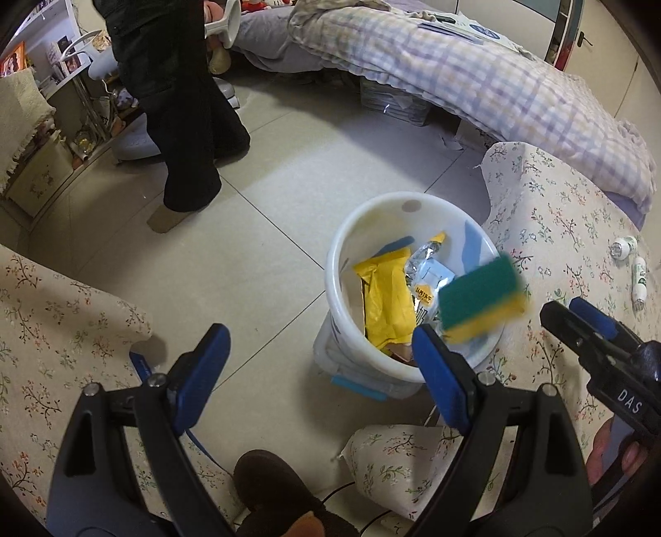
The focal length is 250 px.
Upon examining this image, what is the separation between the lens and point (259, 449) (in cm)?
37.5

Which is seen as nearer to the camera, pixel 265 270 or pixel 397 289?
pixel 397 289

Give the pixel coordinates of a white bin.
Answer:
(352, 243)

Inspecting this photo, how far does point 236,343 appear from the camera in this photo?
0.473 meters

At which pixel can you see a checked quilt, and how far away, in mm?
[474, 84], 385 mm

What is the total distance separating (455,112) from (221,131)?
25.15 inches

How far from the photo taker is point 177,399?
6.0 cm

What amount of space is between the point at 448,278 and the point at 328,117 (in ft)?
2.552

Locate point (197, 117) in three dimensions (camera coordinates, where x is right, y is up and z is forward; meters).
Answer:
(-0.288, 0.335, 0.475)

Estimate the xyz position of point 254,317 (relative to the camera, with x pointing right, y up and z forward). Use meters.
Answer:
(-0.135, -0.117, 0.498)

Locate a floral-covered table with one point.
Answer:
[557, 232]

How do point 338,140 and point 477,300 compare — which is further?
point 338,140

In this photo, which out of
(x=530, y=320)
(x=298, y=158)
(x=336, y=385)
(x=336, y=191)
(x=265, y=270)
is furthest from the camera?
(x=298, y=158)

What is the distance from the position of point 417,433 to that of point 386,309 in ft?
0.586

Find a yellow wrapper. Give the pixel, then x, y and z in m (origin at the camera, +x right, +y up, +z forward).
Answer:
(389, 302), at (0.072, -0.044, 0.258)

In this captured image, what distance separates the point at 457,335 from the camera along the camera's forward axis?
19.7cm

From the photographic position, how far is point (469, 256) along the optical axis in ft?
0.839

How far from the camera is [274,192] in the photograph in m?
0.648

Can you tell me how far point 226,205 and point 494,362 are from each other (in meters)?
0.653

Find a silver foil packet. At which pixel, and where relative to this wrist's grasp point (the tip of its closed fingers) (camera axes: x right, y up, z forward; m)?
[426, 264], offset (0.122, 0.030, 0.145)

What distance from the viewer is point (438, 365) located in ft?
0.266

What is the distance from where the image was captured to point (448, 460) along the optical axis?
0.443 ft
